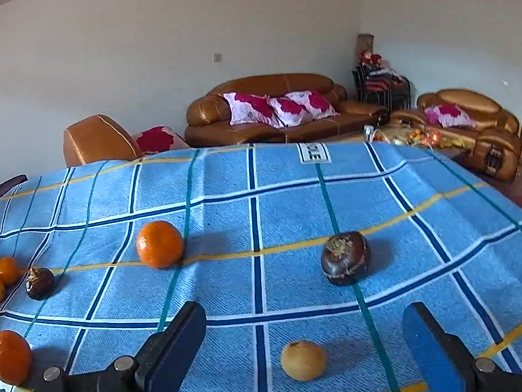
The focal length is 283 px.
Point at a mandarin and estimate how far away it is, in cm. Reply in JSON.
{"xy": [160, 243], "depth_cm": 23.0}
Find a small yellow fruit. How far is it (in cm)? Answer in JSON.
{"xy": [303, 360], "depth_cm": 14.9}
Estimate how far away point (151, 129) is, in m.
1.799
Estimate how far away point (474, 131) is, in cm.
254.7
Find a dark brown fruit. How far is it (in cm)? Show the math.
Location: (344, 264)
Edges: (341, 232), (349, 283)
Size in the image = sqrt((349 - 341)**2 + (283 - 232)**2) = 52 px
Actual size ~ 4.1 cm
Depth = focal length * actual size / size in the image = 283 * 4.1 / 52 = 22.3 cm
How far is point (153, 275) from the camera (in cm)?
23.4
